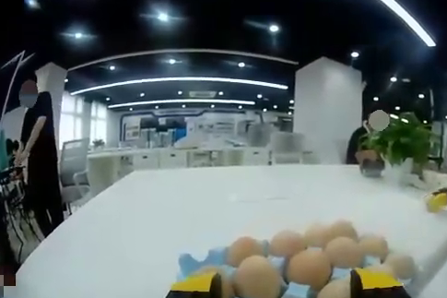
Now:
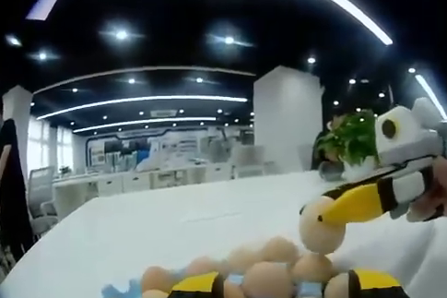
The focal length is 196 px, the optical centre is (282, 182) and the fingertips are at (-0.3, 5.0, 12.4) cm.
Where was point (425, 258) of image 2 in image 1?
out of view
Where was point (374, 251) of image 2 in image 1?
[407, 245]
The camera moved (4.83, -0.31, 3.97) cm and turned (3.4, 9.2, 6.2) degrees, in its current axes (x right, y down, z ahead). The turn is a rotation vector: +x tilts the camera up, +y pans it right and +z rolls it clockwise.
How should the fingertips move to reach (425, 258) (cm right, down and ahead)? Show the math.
In image 1: out of view, so can't triangulate
Depth by eye ≈ 21.3 cm
Right of the camera ≈ 20.9 cm
Down from the camera ≈ 11.1 cm
From the fingertips = (right, down, depth) - fingertips = (20.9, 11.1, 21.3) - (-0.3, 5.0, 12.4) = (21.2, 6.1, 8.9) cm
If I closed now, would that point be between the fingertips? no
